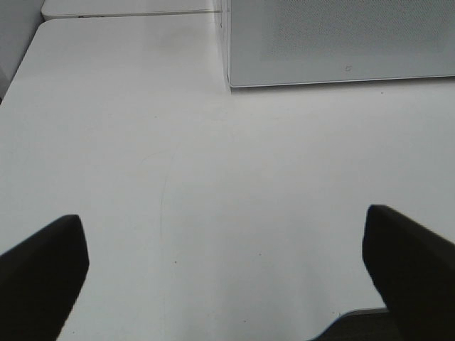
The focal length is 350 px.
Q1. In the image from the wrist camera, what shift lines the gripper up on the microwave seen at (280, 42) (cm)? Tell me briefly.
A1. Translate 8.1 centimetres right and 4.6 centimetres up.

